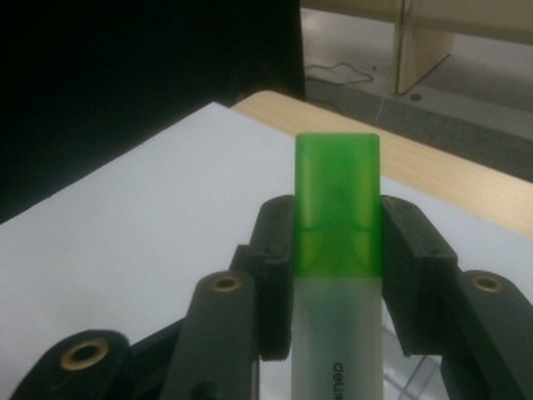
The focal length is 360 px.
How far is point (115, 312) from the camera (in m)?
0.30
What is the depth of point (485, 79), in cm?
184.9
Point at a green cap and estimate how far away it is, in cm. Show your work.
Position in the image: (337, 170)
Opposite edges: (338, 134), (338, 277)
Apparent size = 277 − 134 = 143 px
Real size ≈ 3.2 cm
Distance from the camera = focal length × real size / apparent size = 360 × 3.2 / 143 = 8.1 cm
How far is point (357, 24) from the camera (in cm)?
253.6
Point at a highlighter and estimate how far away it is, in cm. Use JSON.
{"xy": [337, 362], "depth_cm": 7.9}
